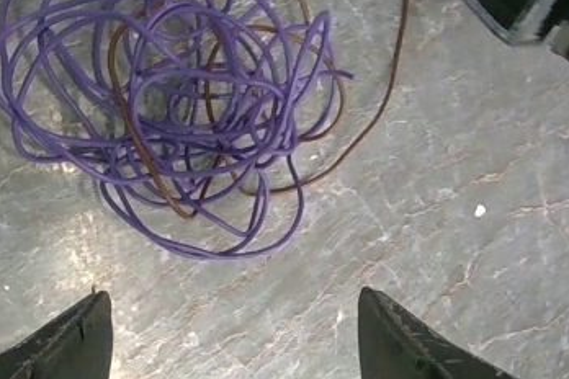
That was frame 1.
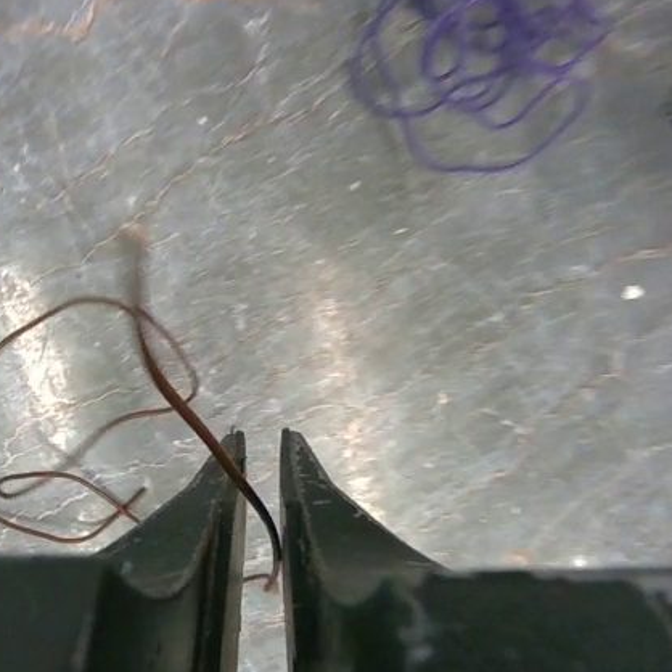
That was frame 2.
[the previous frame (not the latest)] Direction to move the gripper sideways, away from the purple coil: right.
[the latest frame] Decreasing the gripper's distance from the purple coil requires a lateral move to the right.
